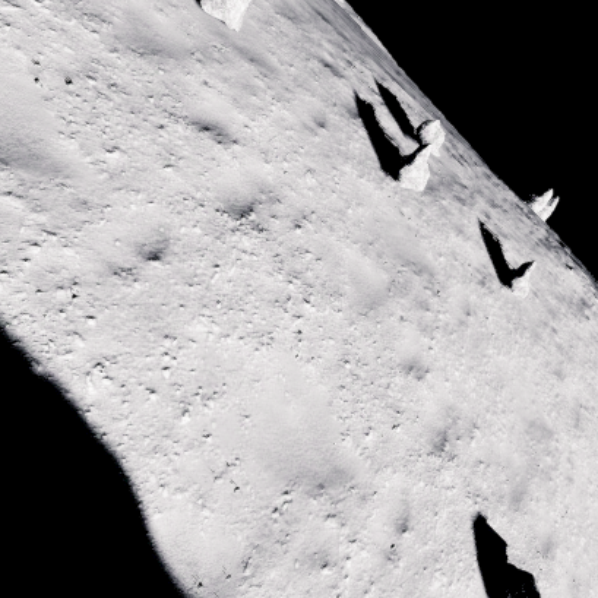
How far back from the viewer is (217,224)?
17.4 feet

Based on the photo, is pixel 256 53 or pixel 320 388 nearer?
pixel 320 388

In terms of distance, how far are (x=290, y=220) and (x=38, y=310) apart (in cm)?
335

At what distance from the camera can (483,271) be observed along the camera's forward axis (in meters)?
9.81

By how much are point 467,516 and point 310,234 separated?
4.41m

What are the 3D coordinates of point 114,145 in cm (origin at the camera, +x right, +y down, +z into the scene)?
(-183, -151, 487)

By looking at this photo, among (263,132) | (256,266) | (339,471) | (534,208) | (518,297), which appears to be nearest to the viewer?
(339,471)

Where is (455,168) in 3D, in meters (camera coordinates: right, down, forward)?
(3.83, -3.13, 11.67)

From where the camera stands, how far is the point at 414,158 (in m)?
8.16

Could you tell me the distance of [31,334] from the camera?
140 inches

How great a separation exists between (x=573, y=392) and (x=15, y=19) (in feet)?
39.6

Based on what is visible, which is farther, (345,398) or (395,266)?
(395,266)

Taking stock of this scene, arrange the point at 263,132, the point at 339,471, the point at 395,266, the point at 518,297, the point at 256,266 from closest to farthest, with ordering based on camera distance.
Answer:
1. the point at 339,471
2. the point at 256,266
3. the point at 263,132
4. the point at 395,266
5. the point at 518,297

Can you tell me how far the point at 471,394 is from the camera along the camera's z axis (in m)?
7.40

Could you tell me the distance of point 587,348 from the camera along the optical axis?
43.0 ft

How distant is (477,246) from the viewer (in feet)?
33.4

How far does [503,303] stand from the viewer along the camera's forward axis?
9815mm

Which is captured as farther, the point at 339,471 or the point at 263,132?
the point at 263,132

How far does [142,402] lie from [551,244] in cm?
1658

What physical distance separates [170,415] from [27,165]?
96.5 inches

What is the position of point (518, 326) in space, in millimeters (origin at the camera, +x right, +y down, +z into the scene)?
(4682, 615, 9838)

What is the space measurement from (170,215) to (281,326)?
5.40 feet

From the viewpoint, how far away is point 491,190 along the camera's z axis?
13915 millimetres
